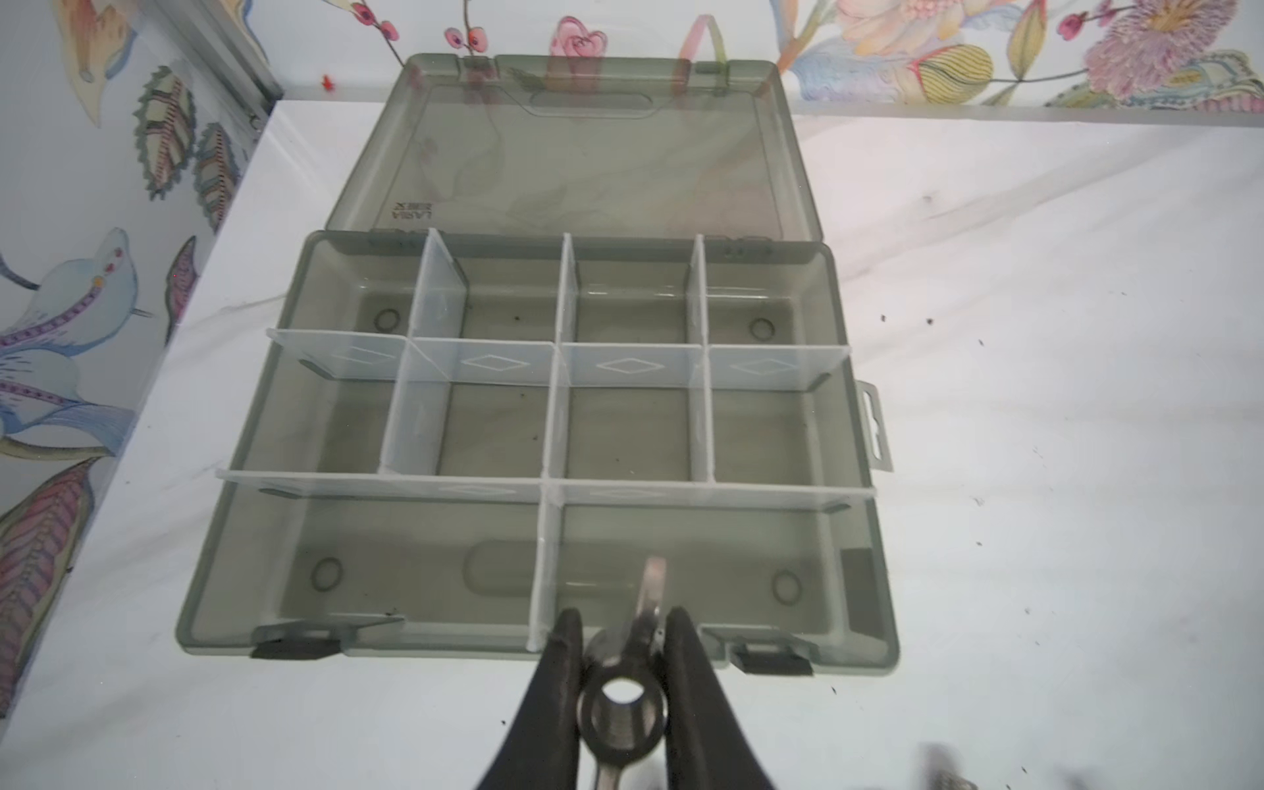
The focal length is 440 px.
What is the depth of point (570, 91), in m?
0.36
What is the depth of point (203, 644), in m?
0.18
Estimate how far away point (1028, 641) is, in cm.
22.3
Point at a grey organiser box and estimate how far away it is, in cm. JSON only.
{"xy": [634, 409], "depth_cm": 26.3}
